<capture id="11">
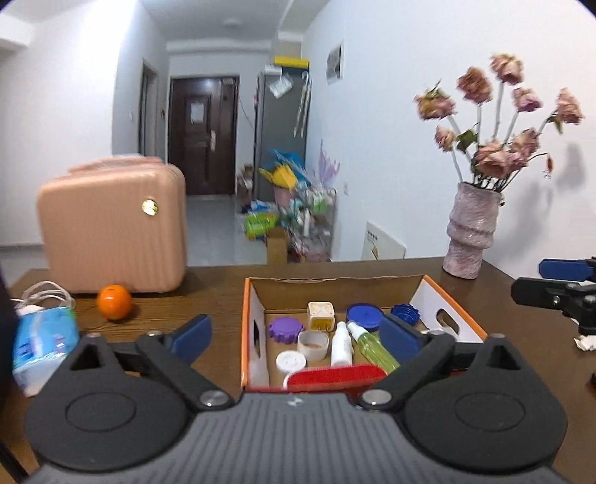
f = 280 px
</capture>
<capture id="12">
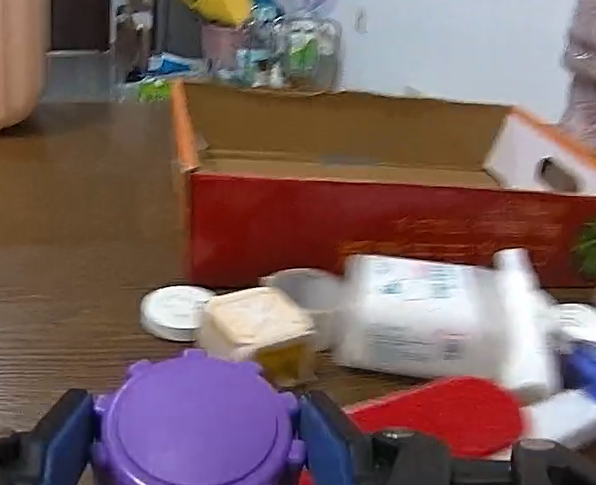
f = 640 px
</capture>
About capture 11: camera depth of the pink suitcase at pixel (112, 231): 40.7cm
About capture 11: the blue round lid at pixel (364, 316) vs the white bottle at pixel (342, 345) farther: the blue round lid
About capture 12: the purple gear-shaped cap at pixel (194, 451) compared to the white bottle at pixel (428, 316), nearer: the purple gear-shaped cap
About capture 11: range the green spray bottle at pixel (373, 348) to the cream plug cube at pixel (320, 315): 9.8cm
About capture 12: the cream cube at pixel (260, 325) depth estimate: 28.5cm
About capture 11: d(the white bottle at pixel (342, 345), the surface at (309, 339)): 4.8cm
